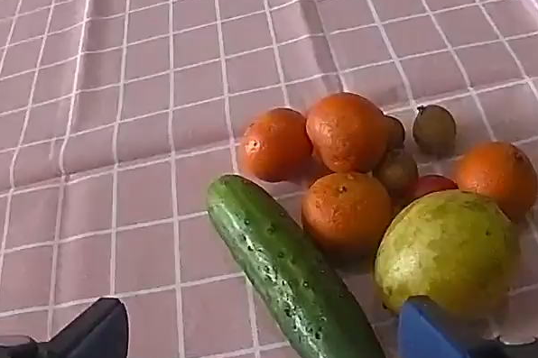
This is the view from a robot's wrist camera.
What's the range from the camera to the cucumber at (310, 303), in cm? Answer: Somewhere near 30.1 centimetres.
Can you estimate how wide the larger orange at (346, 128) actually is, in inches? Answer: Maybe 1.7 inches.
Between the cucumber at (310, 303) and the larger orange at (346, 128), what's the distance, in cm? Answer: About 9.6 centimetres apart.
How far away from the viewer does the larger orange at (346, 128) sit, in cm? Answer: Maybe 34.7 centimetres.
